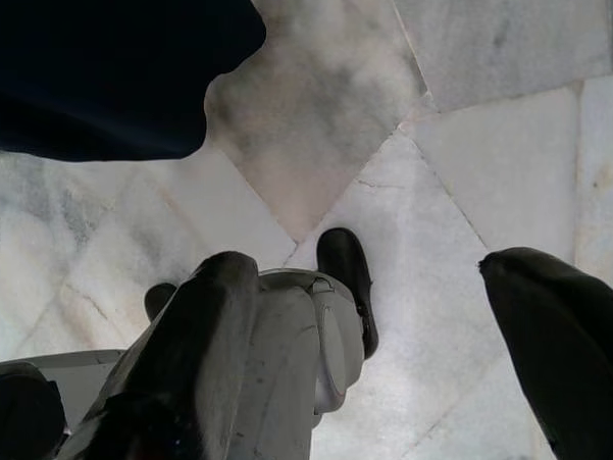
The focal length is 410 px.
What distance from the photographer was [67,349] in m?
0.749

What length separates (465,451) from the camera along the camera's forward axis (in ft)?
2.090

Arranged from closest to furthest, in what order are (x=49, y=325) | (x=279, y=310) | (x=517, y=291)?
(x=517, y=291)
(x=279, y=310)
(x=49, y=325)

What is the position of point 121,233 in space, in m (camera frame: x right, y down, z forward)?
(-0.306, 0.005, 0.687)

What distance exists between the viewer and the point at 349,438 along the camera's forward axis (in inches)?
26.40

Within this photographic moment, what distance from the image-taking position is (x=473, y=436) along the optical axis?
630 mm

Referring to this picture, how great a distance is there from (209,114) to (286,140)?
0.127 metres

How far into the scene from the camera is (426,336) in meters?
0.622

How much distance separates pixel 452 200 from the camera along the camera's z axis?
591 mm

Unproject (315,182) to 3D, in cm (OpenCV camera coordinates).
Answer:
(1.4, -7.3, 62.1)

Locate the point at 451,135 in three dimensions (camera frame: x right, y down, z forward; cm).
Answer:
(20.5, -13.5, 57.9)

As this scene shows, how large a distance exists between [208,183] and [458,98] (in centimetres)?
39.1

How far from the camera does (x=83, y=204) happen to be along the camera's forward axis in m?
0.693

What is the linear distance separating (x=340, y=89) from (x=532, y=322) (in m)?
0.565

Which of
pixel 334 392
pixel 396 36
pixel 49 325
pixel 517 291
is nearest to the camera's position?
pixel 517 291

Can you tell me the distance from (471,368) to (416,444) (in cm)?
15.3

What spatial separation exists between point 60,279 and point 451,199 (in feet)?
2.184

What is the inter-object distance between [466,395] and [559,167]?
1.172 feet

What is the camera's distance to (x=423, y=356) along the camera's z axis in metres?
0.626

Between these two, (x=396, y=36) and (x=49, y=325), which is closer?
(x=396, y=36)

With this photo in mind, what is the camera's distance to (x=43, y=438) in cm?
32.3

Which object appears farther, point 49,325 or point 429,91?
point 49,325

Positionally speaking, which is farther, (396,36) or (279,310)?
(396,36)
